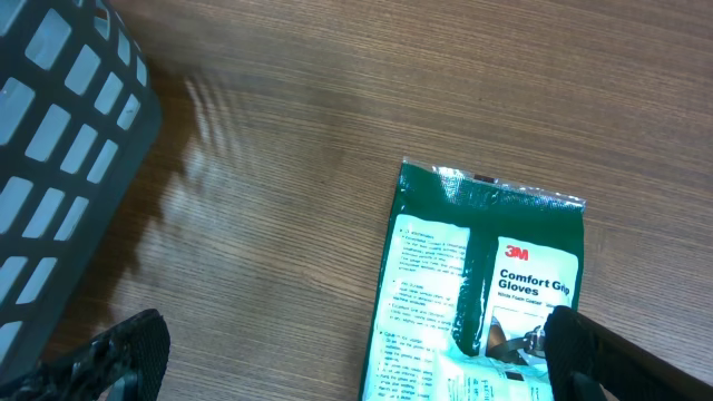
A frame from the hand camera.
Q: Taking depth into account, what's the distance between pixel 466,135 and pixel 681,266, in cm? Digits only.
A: 18.3
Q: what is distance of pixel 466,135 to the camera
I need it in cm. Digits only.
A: 28.1
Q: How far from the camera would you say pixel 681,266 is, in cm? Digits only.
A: 26.1
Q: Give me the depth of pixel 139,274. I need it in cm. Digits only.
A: 25.1
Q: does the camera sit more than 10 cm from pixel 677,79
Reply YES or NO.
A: YES.
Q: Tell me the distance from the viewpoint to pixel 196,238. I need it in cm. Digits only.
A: 25.7
